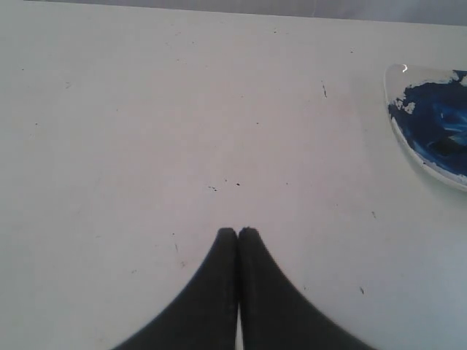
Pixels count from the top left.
[INFO] axial distance tip to the blue blob: 10.7 inches
[INFO] forward gap from fingertips along the approach axis to the paint plate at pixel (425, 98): 12.9 inches
[INFO] the paint plate lateral displacement from the jaws: right 8.9 inches
[INFO] the blue blob left or right of hand: right
